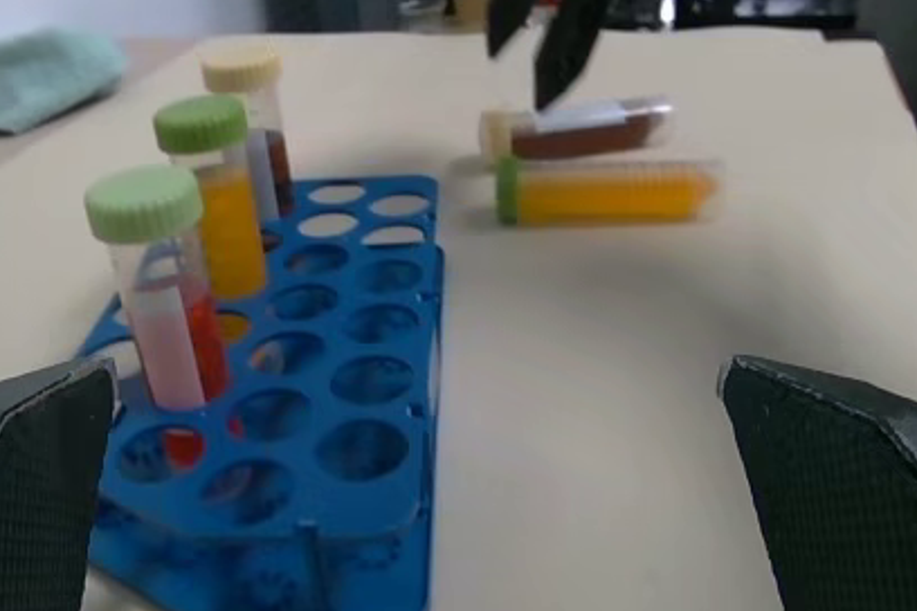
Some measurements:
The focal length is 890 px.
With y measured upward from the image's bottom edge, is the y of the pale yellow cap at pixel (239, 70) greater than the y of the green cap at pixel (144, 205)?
yes

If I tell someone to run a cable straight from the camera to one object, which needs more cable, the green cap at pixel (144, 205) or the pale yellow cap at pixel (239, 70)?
the pale yellow cap

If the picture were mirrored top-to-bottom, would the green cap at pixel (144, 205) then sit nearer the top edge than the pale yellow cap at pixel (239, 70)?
yes

